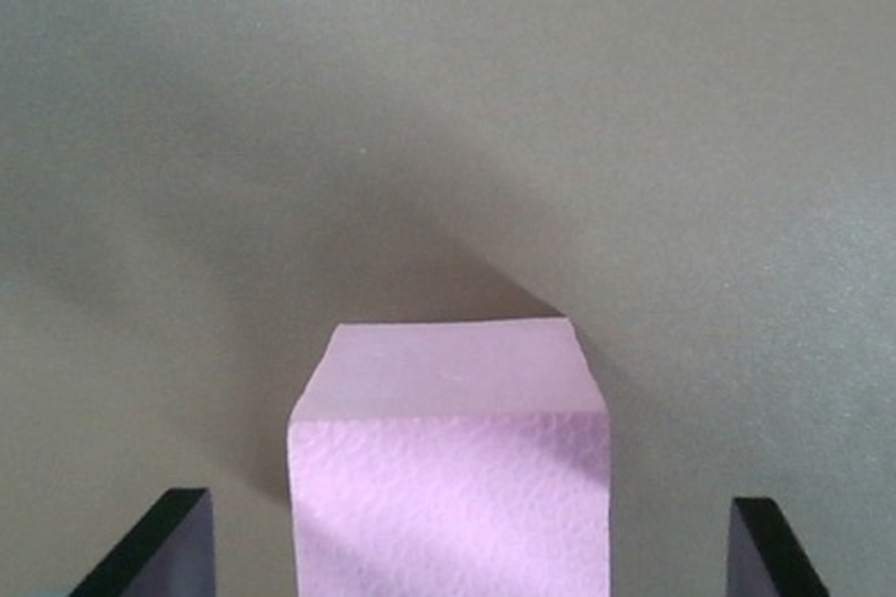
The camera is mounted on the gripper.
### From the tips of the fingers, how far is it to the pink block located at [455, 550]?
0.5 cm

